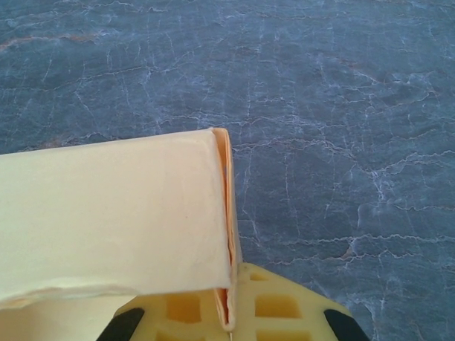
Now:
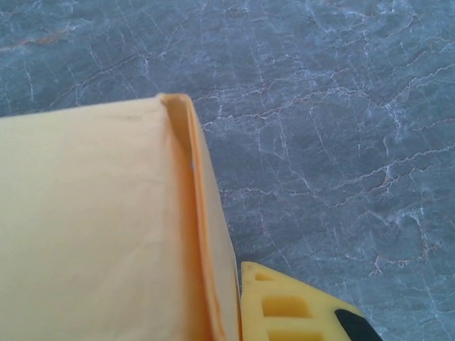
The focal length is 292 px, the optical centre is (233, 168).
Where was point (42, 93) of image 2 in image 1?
[53, 77]
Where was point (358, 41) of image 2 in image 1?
[361, 103]
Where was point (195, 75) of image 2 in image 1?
[186, 94]
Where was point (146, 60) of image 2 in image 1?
[150, 72]
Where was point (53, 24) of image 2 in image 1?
[90, 28]
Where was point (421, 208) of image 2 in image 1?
[382, 300]
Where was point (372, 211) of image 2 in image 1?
[320, 283]
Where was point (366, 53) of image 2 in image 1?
[366, 116]
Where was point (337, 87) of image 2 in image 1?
[324, 140]
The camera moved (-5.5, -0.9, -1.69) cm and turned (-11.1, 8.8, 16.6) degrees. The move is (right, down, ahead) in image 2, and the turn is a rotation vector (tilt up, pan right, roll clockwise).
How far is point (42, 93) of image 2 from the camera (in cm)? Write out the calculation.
In image 1: (53, 77)
Lens distortion: small
Corrected for the turn = (53, 77) rotated by (11.1, -8.8, -16.6) degrees = (-65, 71)
Shift in x = -65 - 42 = -107 px
Pixels from centre = -65 - 233 = -298 px
Depth = (focal length * move right - pixels from centre * move ahead) / shift = (292 * (-5.5) - (-298) * (-1.69)) / (-107) = (-1606 - 503.62) / (-107) = -2109.62 / (-107) = 19.7 cm
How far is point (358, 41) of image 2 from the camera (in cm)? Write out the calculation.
In image 1: (361, 103)
Lens distortion: small
Corrected for the turn = (361, 103) rotated by (11.1, -8.8, -16.6) degrees = (286, 16)
Shift in x = 286 - 358 = -72 px
Pixels from centre = 286 - 233 = 53 px
Depth = (focal length * move right - pixels from centre * move ahead) / shift = (292 * (-5.5) - 53 * (-1.69)) / (-72) = (-1606 - (-89.57)) / (-72) = -1516.43 / (-72) = 21.1 cm
